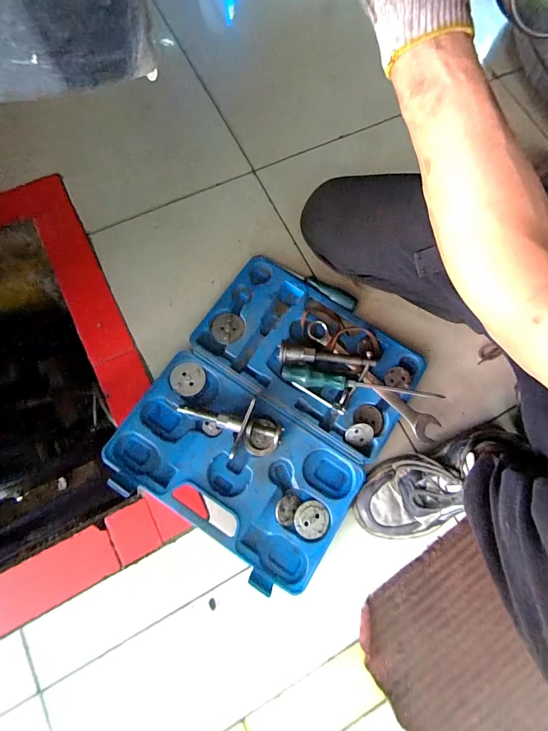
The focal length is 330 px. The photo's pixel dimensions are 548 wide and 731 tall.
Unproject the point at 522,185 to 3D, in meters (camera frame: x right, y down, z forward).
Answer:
(0.182, -0.132, 0.228)

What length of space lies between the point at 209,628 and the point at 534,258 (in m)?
0.830

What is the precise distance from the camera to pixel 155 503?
0.499 m

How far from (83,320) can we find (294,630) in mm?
664

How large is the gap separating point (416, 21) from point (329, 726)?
77.4 centimetres

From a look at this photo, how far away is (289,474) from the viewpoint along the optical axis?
0.493 m

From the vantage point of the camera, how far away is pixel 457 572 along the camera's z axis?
1.533 feet

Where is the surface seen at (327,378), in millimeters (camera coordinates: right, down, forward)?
(82, 20, 492)

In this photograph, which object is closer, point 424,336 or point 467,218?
point 467,218

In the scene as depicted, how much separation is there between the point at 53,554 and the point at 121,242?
19.17 inches

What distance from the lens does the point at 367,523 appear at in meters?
0.453

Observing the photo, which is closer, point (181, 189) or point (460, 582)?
point (460, 582)

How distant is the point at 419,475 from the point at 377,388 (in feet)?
0.438

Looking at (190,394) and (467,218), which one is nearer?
(467,218)

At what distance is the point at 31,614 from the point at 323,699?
0.438 metres

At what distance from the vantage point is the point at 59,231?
55.9cm

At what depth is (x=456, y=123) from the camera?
9.00 inches

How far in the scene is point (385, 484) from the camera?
1.498ft

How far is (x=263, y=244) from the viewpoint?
58.3 cm

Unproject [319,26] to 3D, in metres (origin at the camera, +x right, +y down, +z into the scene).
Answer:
(0.102, -0.752, 0.698)

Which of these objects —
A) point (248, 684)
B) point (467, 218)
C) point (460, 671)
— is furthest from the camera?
point (248, 684)

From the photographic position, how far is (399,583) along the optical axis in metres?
0.469

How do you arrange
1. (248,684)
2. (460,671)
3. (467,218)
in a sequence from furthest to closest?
1. (248,684)
2. (460,671)
3. (467,218)
